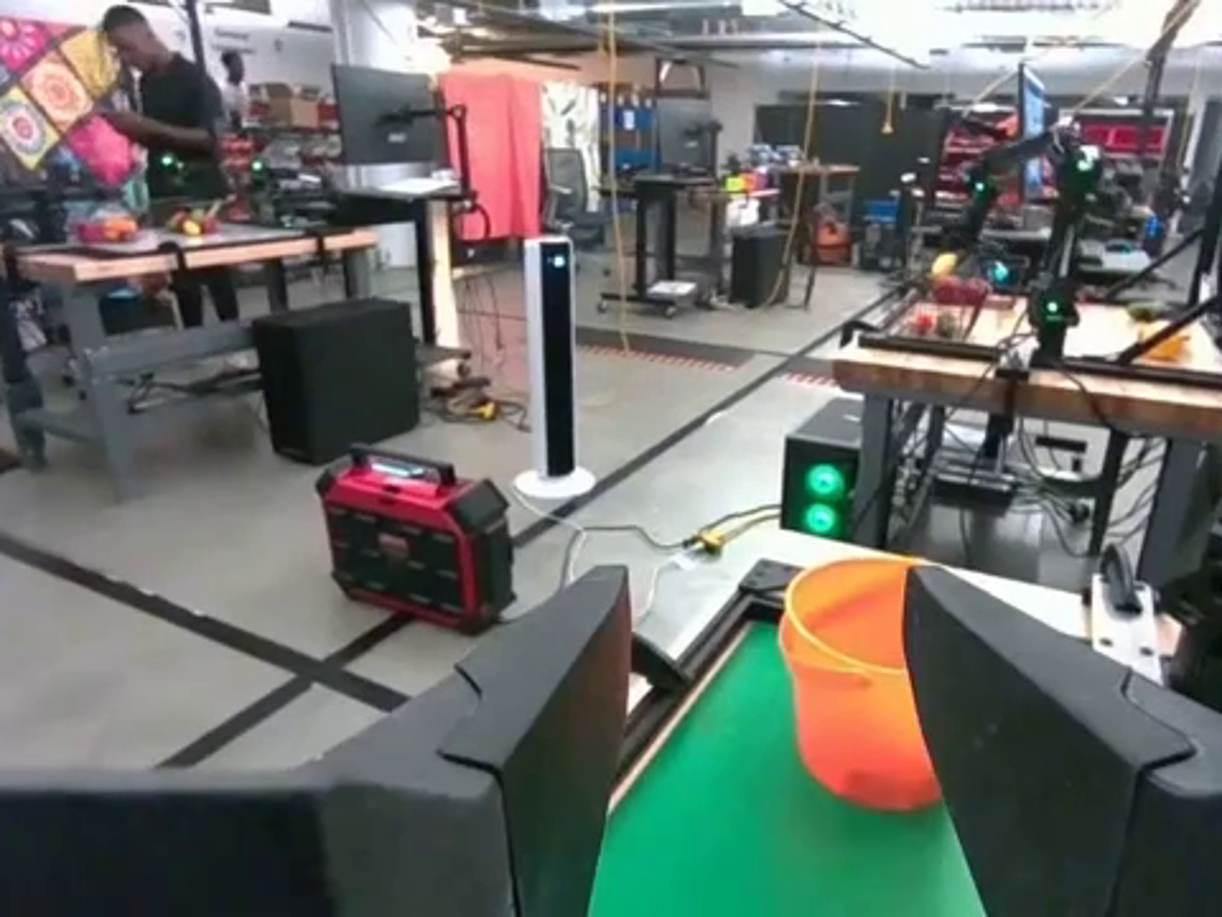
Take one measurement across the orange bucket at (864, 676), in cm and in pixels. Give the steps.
Real size ≈ 16.4 cm
Edge pixels: (846, 559), (868, 805)
Apparent size = √((868 − 846)² + (805 − 559)²) = 247 px
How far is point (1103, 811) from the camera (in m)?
0.063
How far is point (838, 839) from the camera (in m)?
0.504
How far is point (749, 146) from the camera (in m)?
5.825
